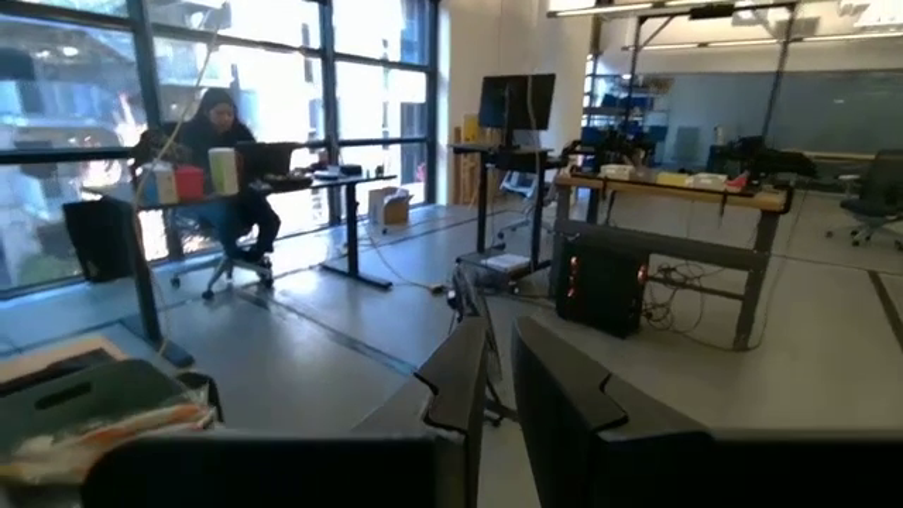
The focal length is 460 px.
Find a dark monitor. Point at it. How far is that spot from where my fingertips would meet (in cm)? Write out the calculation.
Where the fingertips would meet: pixel (504, 331), depth ~ 10.9 cm
Dark monitor: pixel (515, 98), depth ~ 301.3 cm
Forward = object depth - fingertip depth = 301.3 - 10.9 = 290.4 cm
Right of the fingertips ~ 35.5 cm
Down from the fingertips ~ -104.4 cm
Total distance = sqrt(forward**2 + right**2 + down**2) = sqrt(290.4**2 + 35.5**2 + (-104.4)**2) = 310.6 cm
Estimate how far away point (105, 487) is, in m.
0.04
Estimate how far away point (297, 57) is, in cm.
394.9
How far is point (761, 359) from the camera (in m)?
2.45
